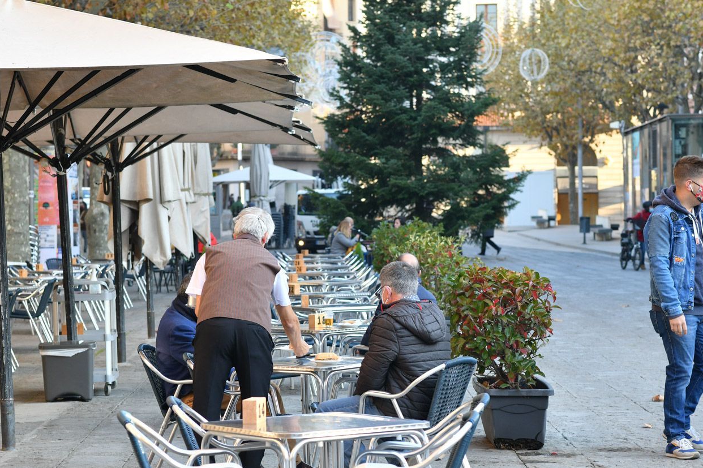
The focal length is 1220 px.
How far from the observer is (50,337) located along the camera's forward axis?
15.5 meters

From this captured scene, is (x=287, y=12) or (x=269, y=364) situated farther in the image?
(x=287, y=12)

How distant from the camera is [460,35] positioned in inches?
1213

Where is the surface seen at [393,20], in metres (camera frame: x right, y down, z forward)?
(1.07, -5.41, 31.03)

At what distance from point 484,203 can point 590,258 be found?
732cm

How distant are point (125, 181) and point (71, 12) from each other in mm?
6604

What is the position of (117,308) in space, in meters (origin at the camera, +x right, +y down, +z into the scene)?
(-2.59, 0.83, 13.40)

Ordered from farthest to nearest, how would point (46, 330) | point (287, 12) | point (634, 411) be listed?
point (287, 12) > point (46, 330) > point (634, 411)

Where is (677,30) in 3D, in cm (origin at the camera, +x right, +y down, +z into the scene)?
(927, -577, 3491)

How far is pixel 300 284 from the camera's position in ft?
48.1

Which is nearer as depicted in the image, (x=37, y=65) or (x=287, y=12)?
(x=37, y=65)

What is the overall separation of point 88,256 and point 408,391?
62.7 feet

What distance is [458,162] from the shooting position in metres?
30.5

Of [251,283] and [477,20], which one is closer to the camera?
[251,283]

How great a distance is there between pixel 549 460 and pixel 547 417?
178 centimetres

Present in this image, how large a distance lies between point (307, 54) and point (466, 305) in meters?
30.6

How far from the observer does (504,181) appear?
31.0 meters

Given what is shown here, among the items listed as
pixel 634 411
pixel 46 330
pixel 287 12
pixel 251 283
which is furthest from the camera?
pixel 287 12

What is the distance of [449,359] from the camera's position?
657 centimetres

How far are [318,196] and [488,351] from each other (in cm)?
2310

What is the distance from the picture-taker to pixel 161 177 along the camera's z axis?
14327mm

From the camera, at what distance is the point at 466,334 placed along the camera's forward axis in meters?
8.14

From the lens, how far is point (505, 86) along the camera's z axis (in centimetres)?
5936
